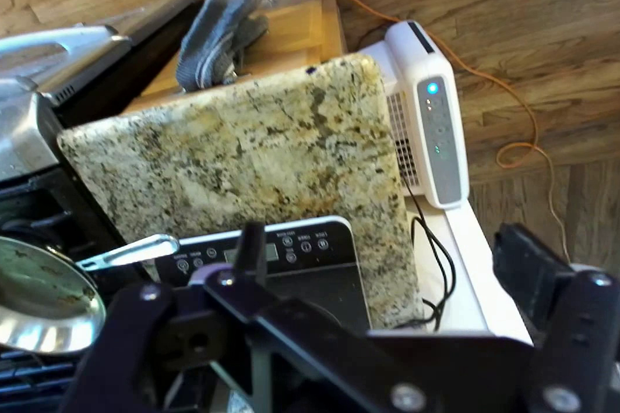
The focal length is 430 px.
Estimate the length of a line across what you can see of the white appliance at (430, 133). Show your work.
Physical size ≈ 58.0 cm
Endpoints: (394, 24), (455, 207)
Apparent size = √((455 − 394)² + (207 − 24)²) = 193 px
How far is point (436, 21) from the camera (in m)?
1.397
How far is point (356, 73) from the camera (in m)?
0.503
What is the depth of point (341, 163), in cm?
57.5
